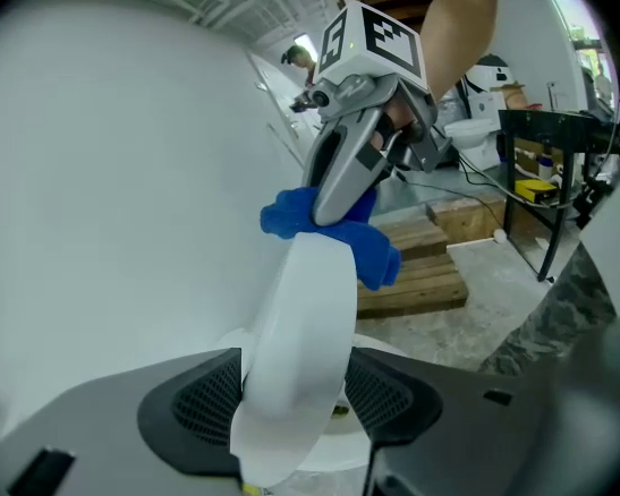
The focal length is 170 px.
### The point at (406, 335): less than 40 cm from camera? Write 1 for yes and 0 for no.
0

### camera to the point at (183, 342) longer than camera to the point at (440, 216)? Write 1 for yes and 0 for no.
0

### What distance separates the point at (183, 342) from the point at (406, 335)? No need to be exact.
97 cm

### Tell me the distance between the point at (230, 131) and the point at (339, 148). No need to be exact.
115 cm

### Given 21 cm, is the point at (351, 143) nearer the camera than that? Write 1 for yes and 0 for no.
1

